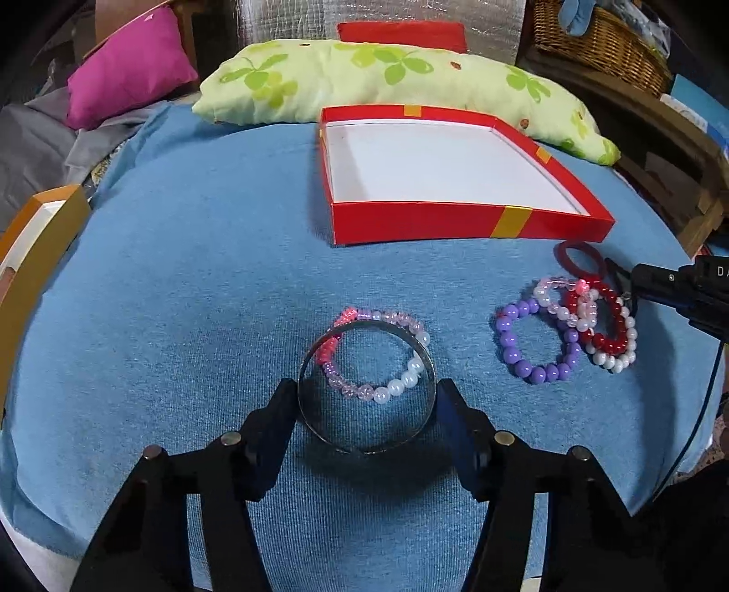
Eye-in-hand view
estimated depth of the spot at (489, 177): 23.3cm
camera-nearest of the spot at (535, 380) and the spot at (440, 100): the spot at (535, 380)
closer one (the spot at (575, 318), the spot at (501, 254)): the spot at (575, 318)
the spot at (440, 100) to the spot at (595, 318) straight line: 37.0cm
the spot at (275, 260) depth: 17.1cm
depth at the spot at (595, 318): 12.8cm
